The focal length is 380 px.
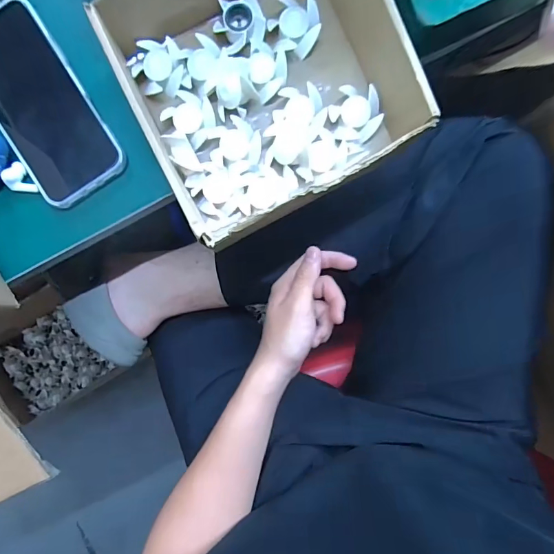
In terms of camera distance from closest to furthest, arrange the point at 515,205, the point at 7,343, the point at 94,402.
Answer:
the point at 515,205 → the point at 7,343 → the point at 94,402

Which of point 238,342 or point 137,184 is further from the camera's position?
point 238,342

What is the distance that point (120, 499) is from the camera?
1.200 m

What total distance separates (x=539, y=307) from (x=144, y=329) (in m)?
0.447

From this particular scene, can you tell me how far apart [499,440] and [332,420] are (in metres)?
0.178

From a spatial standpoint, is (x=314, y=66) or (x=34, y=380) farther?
(x=34, y=380)

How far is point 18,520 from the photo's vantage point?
1.085 meters

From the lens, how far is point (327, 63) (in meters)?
0.383

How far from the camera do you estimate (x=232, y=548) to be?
32.1 centimetres

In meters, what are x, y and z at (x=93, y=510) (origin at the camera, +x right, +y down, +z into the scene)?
(-0.624, 0.792, 1.153)

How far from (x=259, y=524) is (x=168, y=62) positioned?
1.428 ft

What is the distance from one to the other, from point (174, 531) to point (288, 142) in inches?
15.10

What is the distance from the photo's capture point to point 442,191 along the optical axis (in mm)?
399

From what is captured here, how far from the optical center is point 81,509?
3.851 ft

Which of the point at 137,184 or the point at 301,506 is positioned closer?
the point at 301,506

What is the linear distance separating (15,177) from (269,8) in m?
0.272

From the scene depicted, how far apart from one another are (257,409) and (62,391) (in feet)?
2.660

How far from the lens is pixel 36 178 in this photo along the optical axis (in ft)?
1.164

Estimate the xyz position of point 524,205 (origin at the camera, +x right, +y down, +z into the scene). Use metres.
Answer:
(0.228, -0.061, 0.387)

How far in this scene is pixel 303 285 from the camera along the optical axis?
0.372 m

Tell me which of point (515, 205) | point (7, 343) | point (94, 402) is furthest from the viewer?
point (94, 402)

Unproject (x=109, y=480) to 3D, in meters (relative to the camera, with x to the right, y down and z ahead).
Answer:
(-0.592, 0.717, 1.218)

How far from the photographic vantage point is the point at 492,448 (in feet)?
1.306
